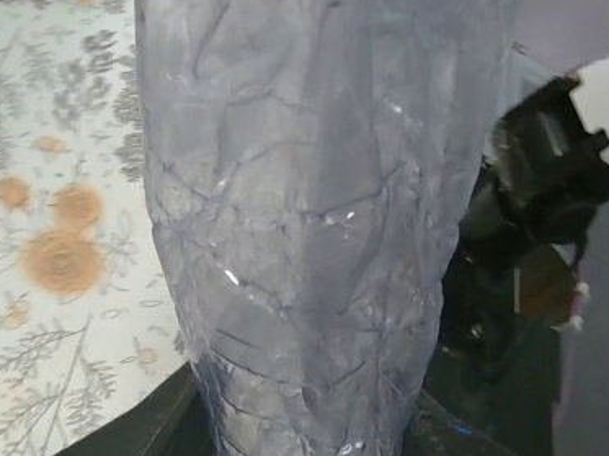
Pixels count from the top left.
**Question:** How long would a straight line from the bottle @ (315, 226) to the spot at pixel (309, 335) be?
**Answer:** 17 mm.

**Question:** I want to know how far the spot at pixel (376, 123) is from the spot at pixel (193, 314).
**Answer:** 39 mm.

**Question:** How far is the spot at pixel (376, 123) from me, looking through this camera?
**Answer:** 69 mm.

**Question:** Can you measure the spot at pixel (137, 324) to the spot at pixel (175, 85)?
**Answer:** 325 mm.

